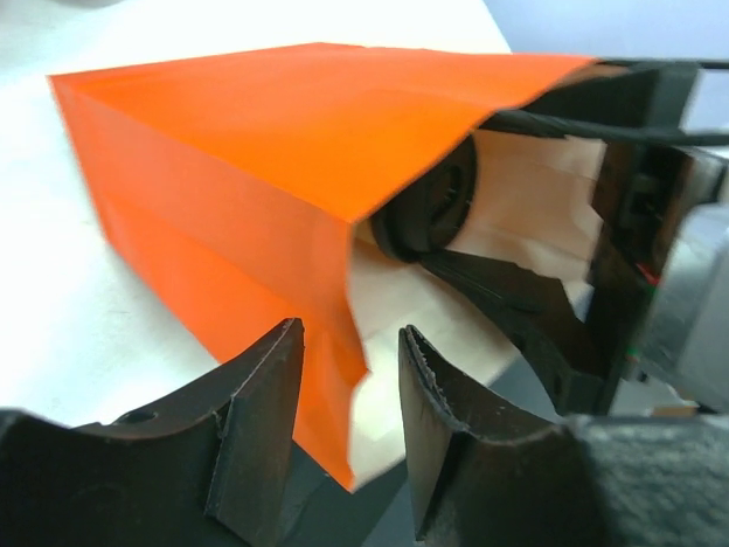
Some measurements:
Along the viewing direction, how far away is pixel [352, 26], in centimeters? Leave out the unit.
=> 49.6
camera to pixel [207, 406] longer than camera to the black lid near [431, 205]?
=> No.
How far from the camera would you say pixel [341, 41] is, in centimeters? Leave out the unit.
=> 48.4
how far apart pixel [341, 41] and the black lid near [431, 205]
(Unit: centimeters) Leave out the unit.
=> 32.5
